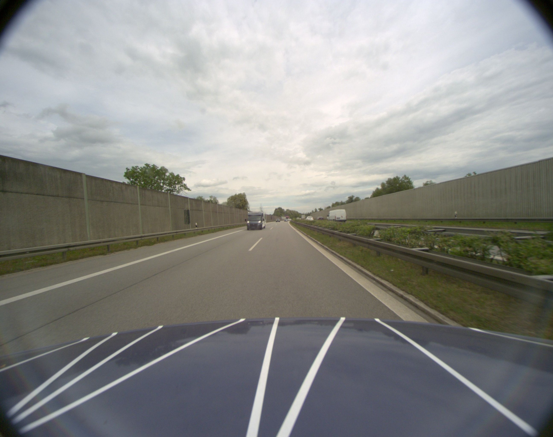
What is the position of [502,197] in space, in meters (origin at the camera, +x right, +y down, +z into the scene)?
(17.63, -1.79, 15.24)

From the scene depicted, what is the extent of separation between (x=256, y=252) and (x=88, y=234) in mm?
9365

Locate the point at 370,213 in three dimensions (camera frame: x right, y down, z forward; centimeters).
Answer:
(1841, -145, 3861)

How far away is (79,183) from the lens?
33.9 ft

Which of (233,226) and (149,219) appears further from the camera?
(233,226)

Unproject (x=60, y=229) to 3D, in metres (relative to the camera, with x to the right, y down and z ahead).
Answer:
(-10.41, 0.41, 9.30)

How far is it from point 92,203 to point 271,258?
429 inches

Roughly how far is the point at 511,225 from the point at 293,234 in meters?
15.5

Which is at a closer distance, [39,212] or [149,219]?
[39,212]

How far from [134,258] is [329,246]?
9093mm

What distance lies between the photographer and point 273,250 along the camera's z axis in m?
10.0

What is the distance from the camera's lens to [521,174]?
549 inches

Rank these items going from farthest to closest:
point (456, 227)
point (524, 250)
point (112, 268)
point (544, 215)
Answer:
point (456, 227)
point (544, 215)
point (112, 268)
point (524, 250)

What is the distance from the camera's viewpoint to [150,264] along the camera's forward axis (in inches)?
295

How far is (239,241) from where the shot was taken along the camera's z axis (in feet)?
47.4

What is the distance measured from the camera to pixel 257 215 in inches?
1086

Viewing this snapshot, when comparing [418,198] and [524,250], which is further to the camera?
[418,198]

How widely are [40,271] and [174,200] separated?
43.7 ft

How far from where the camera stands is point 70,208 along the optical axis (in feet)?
32.1

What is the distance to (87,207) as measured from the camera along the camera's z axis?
10.7 m

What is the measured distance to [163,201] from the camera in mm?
17542

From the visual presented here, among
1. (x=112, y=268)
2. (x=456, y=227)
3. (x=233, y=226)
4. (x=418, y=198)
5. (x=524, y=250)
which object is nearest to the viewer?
(x=524, y=250)

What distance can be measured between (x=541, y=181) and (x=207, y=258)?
70.4ft
